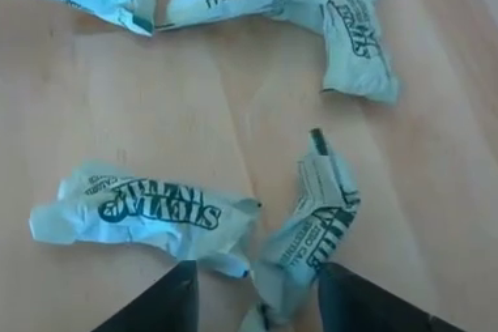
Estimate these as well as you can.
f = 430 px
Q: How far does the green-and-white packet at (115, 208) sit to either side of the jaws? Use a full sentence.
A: The lateral offset of the green-and-white packet at (115, 208) from the gripper fingertips is 0.04 m to the left.
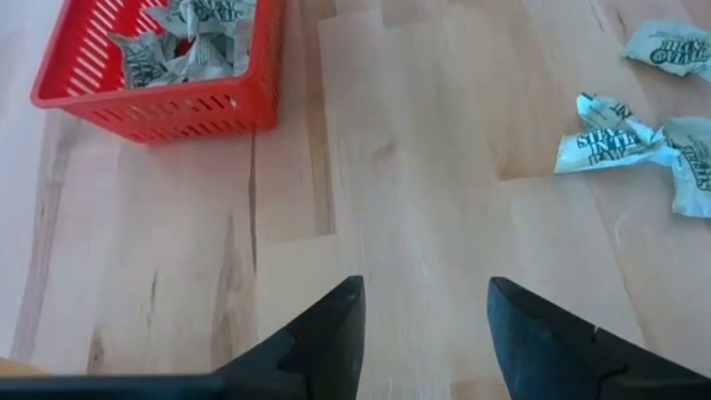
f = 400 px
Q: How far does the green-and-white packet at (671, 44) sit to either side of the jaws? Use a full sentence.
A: The lateral offset of the green-and-white packet at (671, 44) from the gripper fingertips is 0.14 m to the right.
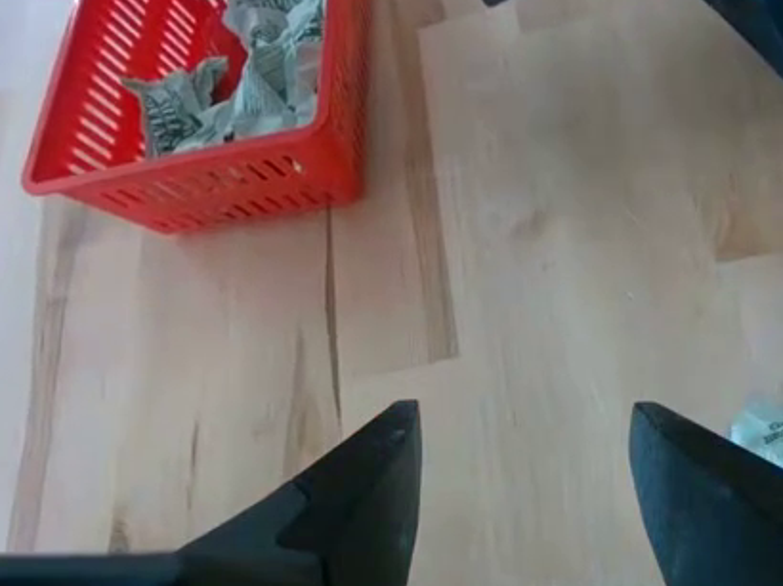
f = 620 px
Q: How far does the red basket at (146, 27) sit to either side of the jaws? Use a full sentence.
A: The lateral offset of the red basket at (146, 27) from the gripper fingertips is 0.15 m to the left.
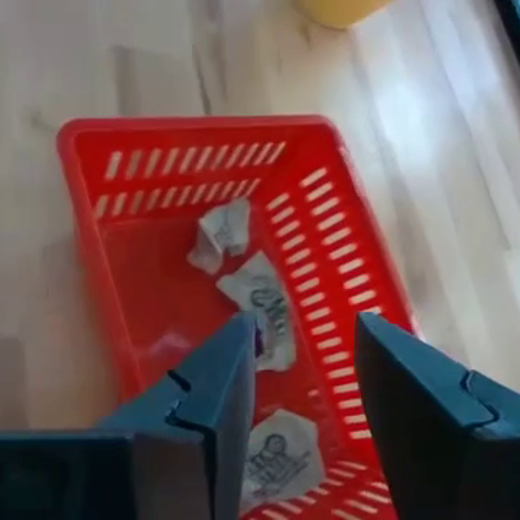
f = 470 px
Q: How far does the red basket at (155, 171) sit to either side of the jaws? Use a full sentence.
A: The lateral offset of the red basket at (155, 171) from the gripper fingertips is 0.05 m to the left.
